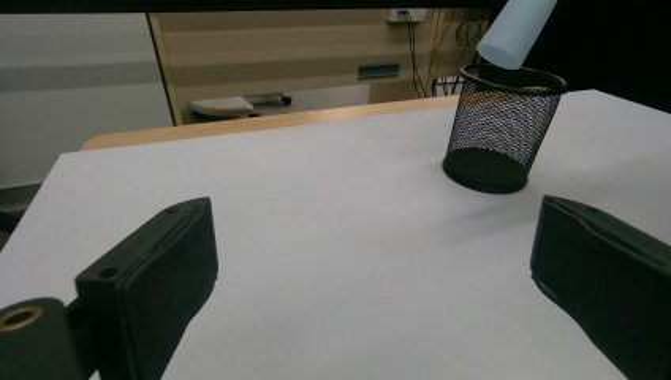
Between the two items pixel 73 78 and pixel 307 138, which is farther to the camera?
pixel 73 78

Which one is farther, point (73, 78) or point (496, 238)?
point (73, 78)

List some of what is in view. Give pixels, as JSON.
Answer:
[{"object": "mesh cup", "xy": [499, 132]}]

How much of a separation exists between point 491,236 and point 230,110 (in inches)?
70.91

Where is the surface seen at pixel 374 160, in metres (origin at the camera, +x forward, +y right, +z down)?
(0.367, 0.041, -0.031)

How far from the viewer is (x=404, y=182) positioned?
1.090 ft

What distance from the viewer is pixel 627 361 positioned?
69 mm

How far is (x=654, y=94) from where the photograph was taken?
0.95 m

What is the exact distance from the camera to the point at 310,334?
193mm

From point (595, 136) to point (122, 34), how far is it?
133.3 centimetres

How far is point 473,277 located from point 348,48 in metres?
1.42

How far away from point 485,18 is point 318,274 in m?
1.72

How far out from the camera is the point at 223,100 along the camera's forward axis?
6.432 feet

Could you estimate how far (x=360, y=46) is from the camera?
1489 millimetres

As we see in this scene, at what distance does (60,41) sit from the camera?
3.527ft

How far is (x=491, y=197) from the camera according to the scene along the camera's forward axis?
315 mm

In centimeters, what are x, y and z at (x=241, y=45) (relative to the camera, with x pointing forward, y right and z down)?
(131.6, -36.5, -55.8)

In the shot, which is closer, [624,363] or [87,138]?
[624,363]
